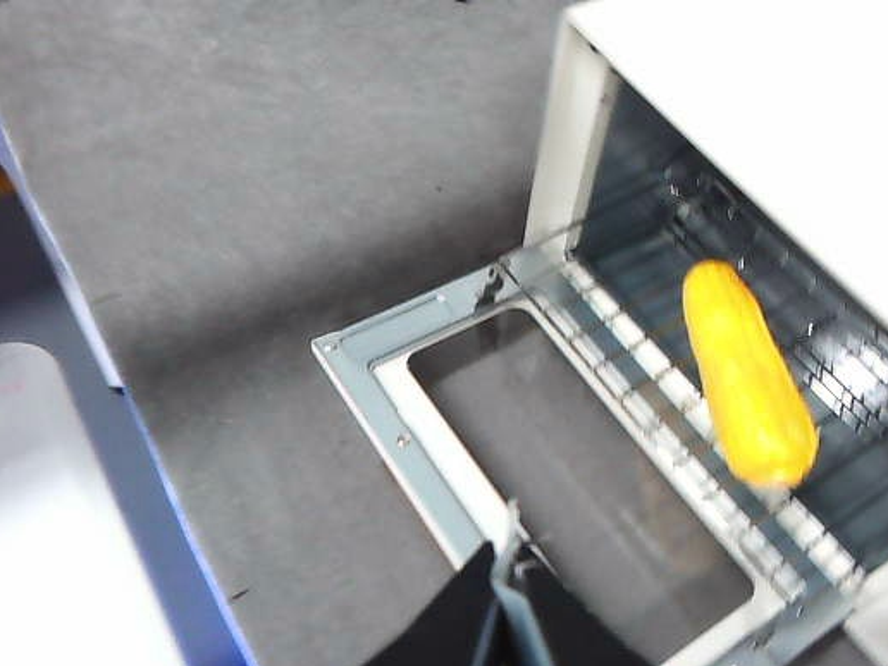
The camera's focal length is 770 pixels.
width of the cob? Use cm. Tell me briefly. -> Edge to edge, the cob spans 4.2 cm.
